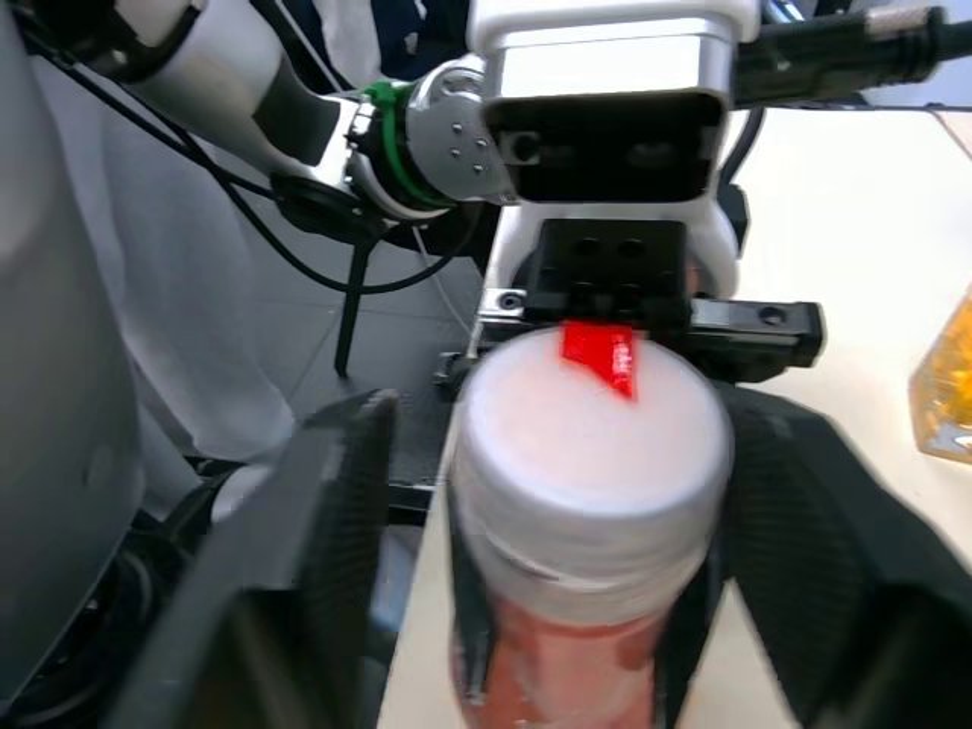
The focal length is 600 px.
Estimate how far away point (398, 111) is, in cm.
26.6
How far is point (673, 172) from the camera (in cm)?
11.4
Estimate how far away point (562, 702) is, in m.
0.101
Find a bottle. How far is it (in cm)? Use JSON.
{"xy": [585, 489], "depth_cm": 7.4}
